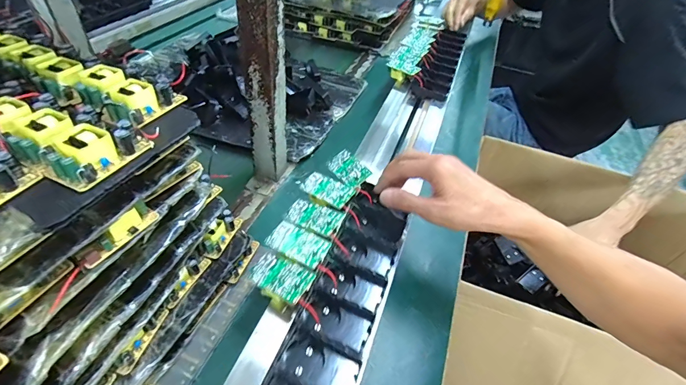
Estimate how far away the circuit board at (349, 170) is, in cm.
46.9
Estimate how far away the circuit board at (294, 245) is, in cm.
38.0
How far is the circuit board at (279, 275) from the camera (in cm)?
35.0
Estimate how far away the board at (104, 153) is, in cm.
25.5
